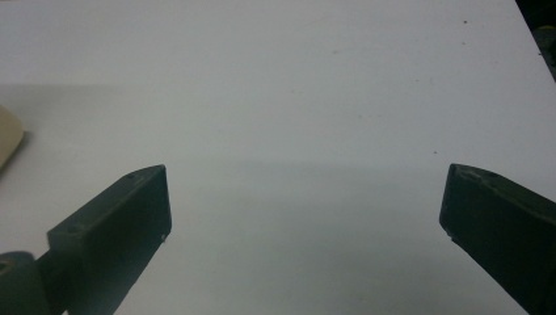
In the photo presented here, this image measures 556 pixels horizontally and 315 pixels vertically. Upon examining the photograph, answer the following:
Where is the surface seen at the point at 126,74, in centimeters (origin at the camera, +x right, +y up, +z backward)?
(-13.9, 7.6, -26.1)

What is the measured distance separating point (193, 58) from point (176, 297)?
0.20 m

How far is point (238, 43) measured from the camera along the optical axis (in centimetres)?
26.0

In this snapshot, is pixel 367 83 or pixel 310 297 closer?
pixel 310 297

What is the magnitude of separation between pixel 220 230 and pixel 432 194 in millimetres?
120

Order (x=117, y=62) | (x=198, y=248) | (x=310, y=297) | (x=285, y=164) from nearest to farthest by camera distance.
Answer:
1. (x=310, y=297)
2. (x=198, y=248)
3. (x=285, y=164)
4. (x=117, y=62)

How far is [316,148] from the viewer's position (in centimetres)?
18.5

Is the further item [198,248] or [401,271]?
[198,248]

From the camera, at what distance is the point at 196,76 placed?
0.24 meters

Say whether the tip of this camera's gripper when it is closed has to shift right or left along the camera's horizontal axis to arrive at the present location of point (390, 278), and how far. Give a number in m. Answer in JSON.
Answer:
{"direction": "right", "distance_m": 0.046}

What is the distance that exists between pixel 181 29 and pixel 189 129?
13.8 cm

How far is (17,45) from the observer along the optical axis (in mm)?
323

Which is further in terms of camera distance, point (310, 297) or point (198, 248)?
point (198, 248)

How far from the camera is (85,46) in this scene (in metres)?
0.30

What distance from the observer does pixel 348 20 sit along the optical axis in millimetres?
255

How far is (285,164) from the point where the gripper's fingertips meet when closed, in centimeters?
6.9

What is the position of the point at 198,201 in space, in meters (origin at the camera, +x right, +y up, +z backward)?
(-0.049, -0.027, -0.176)

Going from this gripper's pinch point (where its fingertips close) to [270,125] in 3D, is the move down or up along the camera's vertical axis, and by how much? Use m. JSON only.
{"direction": "up", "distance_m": 0.029}

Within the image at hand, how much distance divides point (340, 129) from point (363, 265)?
8.7 centimetres

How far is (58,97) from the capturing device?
25.7cm

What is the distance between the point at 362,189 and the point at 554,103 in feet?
0.44

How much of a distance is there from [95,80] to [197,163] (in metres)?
0.16

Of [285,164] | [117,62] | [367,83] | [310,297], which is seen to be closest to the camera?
[310,297]

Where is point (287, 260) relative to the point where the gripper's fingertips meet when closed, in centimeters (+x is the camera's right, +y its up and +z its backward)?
(-0.3, -4.8, -3.6)

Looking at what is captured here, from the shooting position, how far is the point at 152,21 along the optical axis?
0.31 metres

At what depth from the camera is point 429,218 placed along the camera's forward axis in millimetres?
150

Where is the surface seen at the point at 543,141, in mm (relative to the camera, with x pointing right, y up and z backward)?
(154, 9, -164)
